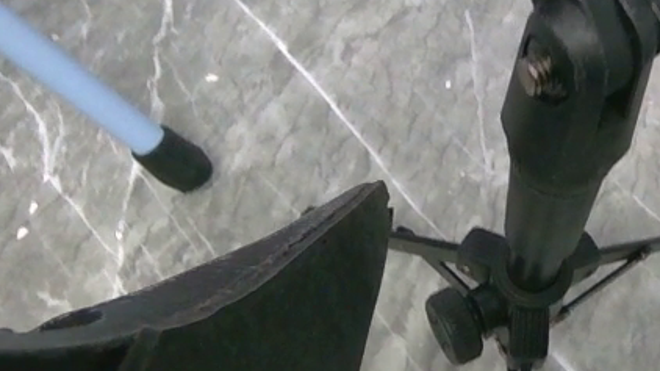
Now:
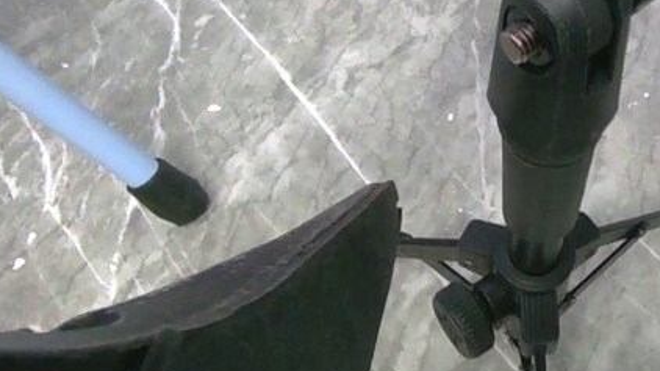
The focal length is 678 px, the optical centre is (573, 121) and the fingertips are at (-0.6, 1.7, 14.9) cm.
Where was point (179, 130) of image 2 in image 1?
[177, 100]
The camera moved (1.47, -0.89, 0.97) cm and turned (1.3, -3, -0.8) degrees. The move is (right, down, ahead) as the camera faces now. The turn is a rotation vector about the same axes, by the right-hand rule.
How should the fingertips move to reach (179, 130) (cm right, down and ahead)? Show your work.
In image 1: (177, 100)
Lens distortion: small
Corrected for the turn = (177, 100) rotated by (-1.3, 3, 0.8) degrees = (224, 111)
Disparity in x = 224 - 179 = 45 px
Pixels from centre = 224 - 573 = -349 px
Depth = (focal length * move right - pixels from centre * move ahead) / disparity = (678 * 1.47 - (-349) * 0.97) / 45 = (996.66 - (-338.53)) / 45 = 1335.19 / 45 = 29.7 cm
Right of the camera ≈ -17.4 cm
Down from the camera ≈ 0.4 cm
Offset = (right, down, depth) - fingertips = (-17.4, 0.4, 29.7) - (-0.6, 1.7, 14.9) = (-16.8, -1.3, 14.8) cm
Between the fingers? no
